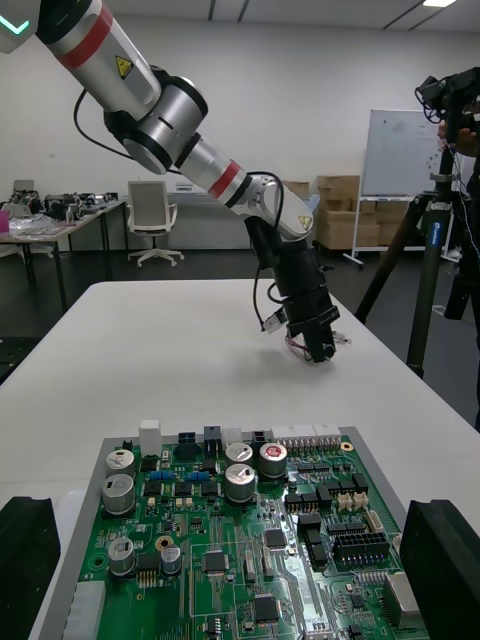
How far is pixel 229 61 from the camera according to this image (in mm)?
4592

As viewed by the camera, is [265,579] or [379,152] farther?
[379,152]

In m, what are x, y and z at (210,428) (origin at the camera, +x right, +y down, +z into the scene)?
(-0.017, 0.076, 0.279)

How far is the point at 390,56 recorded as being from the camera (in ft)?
15.579

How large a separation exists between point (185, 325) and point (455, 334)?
2.716 metres

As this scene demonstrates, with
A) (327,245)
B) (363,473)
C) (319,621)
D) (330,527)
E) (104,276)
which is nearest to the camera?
(319,621)

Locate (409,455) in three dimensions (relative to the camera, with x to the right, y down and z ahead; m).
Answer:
(0.225, 0.173, 0.501)

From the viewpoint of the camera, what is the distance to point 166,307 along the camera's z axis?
102.3cm

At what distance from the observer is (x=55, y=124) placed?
179.62 inches

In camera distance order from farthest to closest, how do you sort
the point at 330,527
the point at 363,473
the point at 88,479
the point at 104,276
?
the point at 104,276, the point at 88,479, the point at 363,473, the point at 330,527

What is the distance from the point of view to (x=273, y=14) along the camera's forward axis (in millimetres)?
4444

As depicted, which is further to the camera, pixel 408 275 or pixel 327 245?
pixel 327 245

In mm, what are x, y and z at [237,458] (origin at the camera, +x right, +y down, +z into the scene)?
(2, 86, 247)

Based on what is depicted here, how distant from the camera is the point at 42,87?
4450mm

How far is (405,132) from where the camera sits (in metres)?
4.280

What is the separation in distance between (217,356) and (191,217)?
4769 mm

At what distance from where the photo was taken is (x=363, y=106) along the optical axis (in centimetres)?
488.5

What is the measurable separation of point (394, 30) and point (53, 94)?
13.506ft

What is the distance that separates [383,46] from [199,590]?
5.987 metres

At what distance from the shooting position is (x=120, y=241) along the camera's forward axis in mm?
5253

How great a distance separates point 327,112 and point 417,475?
5292 mm

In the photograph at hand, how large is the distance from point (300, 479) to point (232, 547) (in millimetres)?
65

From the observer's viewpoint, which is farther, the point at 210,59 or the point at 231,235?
the point at 231,235
